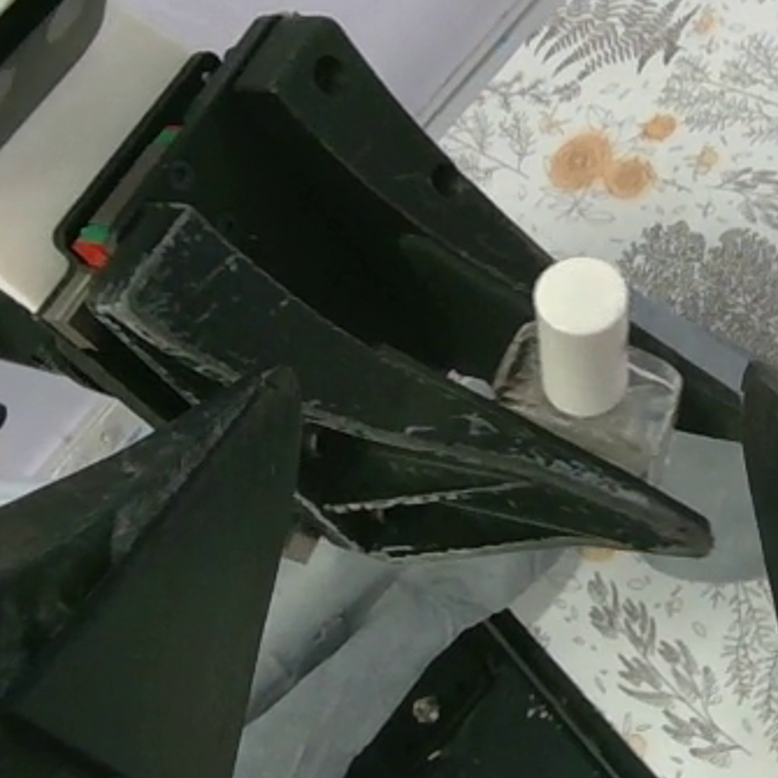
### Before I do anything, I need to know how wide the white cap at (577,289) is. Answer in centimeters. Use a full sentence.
The real width of the white cap at (577,289) is roughly 1.5 cm.

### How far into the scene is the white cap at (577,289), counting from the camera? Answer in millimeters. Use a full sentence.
The estimated depth of the white cap at (577,289) from the camera is 168 mm.

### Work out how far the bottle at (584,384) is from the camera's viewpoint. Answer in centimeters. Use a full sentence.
The distance from the camera to the bottle at (584,384) is 17.8 cm.

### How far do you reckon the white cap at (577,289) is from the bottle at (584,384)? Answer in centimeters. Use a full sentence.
The Euclidean distance from the white cap at (577,289) to the bottle at (584,384) measures 2.0 cm.

